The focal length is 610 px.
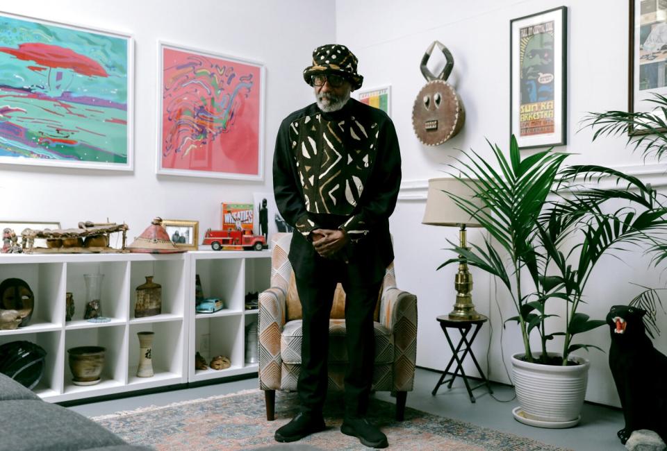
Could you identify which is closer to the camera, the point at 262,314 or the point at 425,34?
the point at 262,314

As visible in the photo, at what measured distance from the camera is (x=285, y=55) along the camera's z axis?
4.42 meters

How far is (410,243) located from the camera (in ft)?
13.5

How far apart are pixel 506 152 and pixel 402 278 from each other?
3.70 ft

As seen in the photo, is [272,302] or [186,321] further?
[186,321]

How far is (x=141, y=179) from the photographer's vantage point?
370 centimetres

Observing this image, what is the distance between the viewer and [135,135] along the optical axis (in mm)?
3674

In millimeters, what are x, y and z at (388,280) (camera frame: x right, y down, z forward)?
(291, 295, 3248)

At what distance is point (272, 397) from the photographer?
2824 millimetres

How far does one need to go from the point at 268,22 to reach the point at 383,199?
2.26 metres

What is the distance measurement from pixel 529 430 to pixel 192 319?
1897 mm

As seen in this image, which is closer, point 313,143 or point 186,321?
point 313,143

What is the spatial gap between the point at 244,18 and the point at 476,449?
315 centimetres

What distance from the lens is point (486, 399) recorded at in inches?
129

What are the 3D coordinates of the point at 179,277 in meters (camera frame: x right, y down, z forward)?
(-0.89, 0.30, 3.51)

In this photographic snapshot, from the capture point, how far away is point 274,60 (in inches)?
171

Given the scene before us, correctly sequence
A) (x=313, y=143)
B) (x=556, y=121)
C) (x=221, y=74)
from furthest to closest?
1. (x=221, y=74)
2. (x=556, y=121)
3. (x=313, y=143)

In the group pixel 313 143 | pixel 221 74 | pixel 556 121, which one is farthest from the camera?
pixel 221 74

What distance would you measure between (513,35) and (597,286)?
1501 mm

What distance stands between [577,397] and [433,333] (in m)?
1.27

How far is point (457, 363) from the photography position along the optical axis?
3.58m

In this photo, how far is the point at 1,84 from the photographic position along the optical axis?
320cm

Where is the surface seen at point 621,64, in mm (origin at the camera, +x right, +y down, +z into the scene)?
(1461, -816, 3084)
